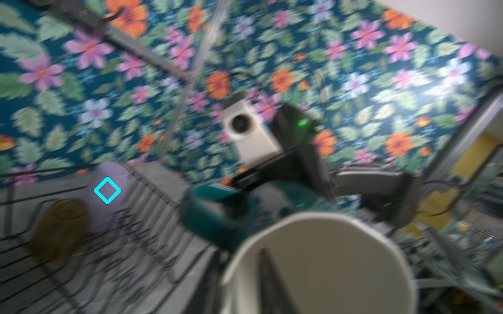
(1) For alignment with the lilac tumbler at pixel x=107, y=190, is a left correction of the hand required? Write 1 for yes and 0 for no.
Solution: 1
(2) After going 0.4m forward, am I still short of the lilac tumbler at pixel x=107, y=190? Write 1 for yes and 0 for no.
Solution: 0
